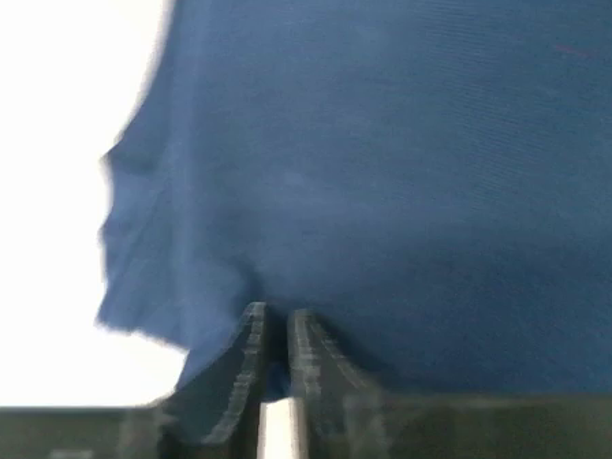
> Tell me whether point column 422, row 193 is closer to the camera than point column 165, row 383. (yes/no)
Yes.
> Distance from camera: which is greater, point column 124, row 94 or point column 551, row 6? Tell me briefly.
The more distant is point column 124, row 94.
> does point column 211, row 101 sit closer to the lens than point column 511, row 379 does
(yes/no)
No.
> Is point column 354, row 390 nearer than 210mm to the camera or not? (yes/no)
Yes.
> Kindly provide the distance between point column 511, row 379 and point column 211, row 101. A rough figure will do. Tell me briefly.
Estimated: 107mm.
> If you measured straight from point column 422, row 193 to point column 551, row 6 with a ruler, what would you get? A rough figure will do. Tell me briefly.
Roughly 46mm in a straight line.
